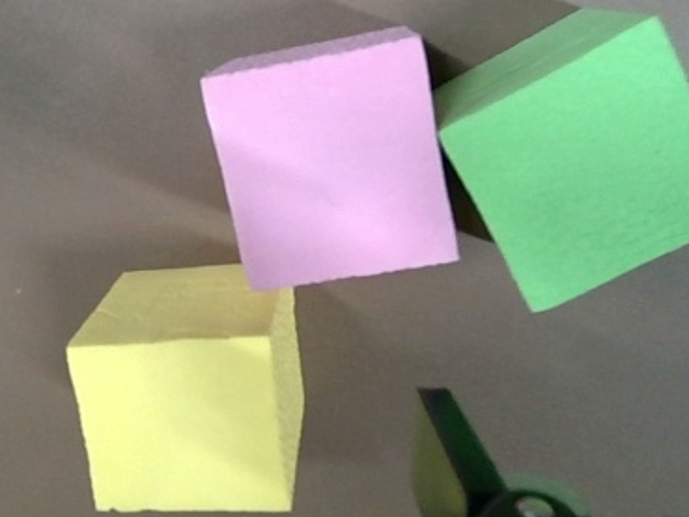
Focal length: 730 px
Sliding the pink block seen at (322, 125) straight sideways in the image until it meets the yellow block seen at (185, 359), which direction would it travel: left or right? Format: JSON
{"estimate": "left"}
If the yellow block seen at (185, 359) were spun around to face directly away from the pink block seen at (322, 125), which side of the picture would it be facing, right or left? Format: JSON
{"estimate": "left"}
